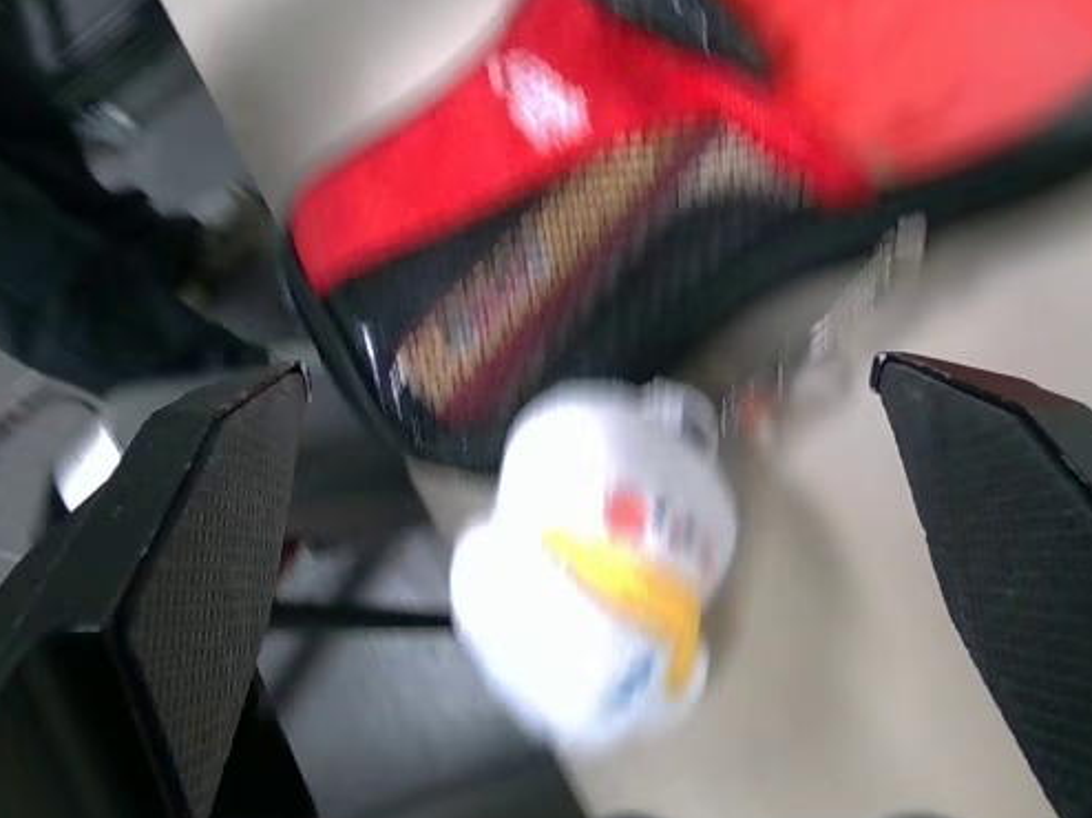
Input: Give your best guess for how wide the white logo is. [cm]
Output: 1.7 cm
